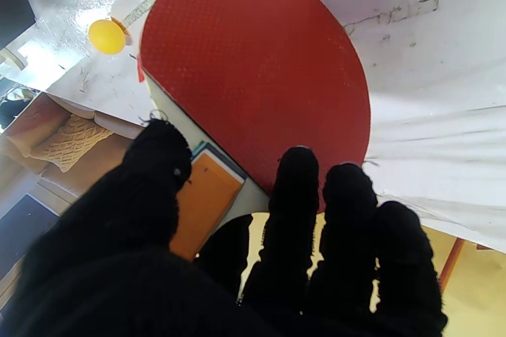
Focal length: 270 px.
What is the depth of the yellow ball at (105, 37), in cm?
32.9
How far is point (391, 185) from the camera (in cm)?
34.6
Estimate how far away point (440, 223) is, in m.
0.363
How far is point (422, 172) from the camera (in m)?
0.297
